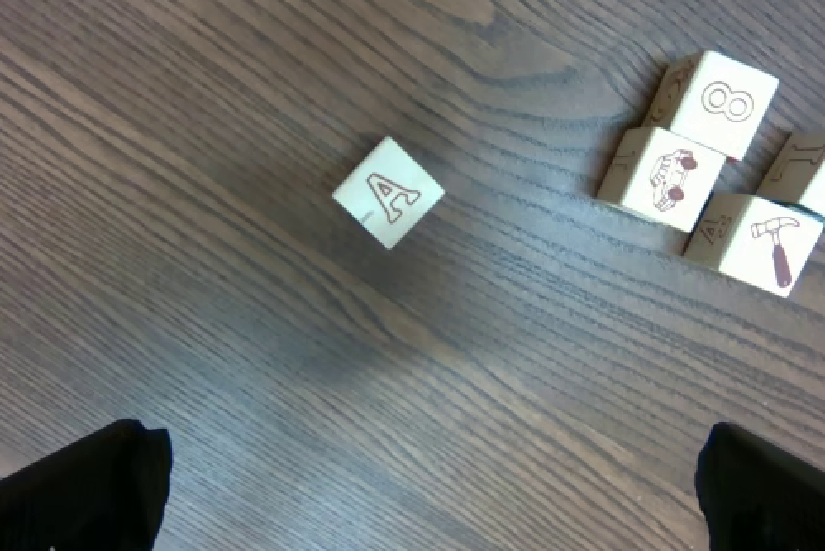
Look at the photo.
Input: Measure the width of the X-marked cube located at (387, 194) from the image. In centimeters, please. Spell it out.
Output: three centimetres
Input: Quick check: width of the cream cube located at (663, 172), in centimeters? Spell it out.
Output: four centimetres
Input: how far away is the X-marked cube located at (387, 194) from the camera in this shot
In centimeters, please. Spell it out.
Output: nineteen centimetres
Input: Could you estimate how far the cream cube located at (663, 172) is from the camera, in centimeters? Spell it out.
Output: nineteen centimetres
